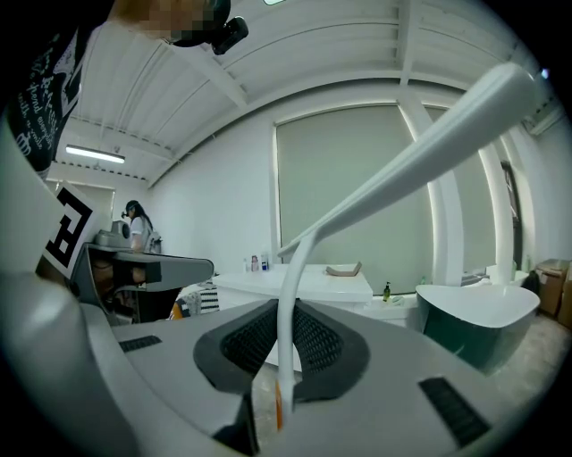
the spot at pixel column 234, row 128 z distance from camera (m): 1.57
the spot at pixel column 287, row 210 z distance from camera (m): 1.45
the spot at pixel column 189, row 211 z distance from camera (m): 1.81
